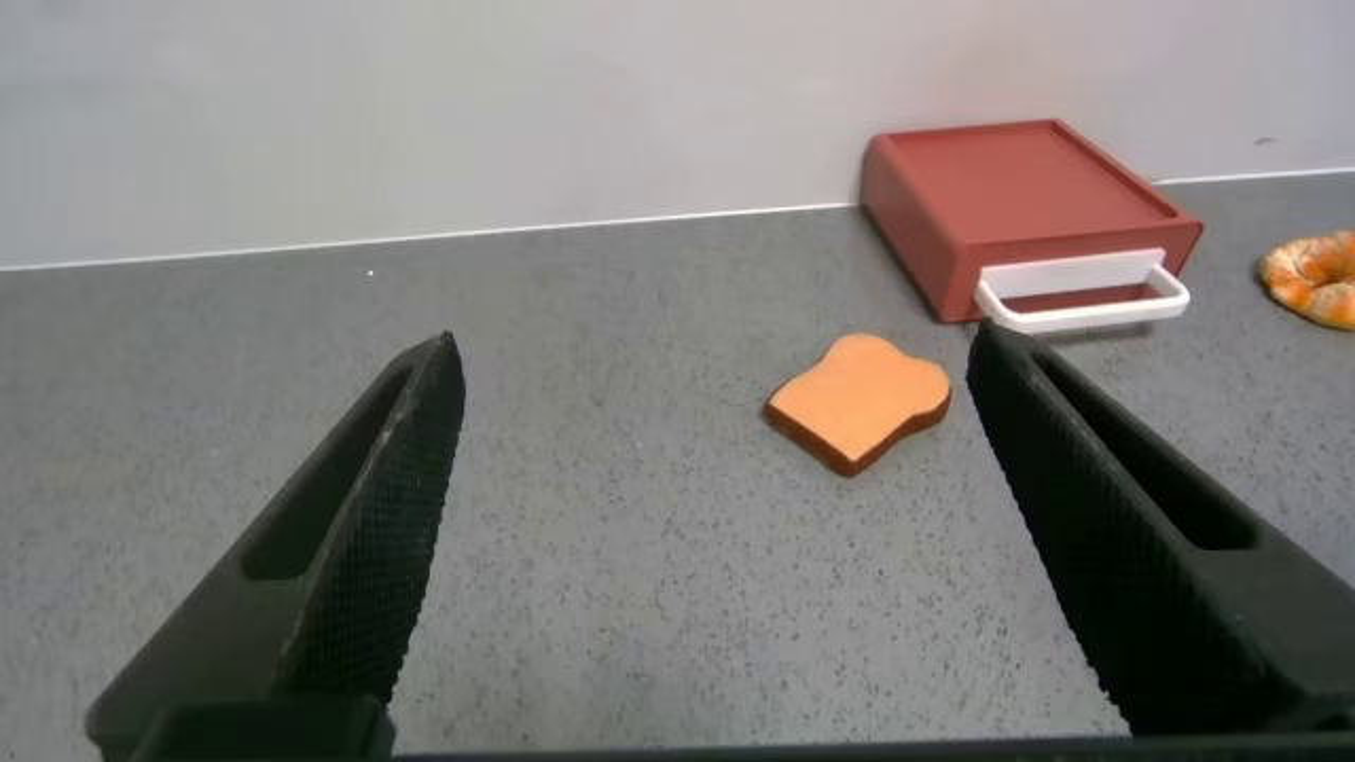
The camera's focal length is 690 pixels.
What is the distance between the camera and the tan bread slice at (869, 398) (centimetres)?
47.6
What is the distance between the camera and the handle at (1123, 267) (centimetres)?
53.6
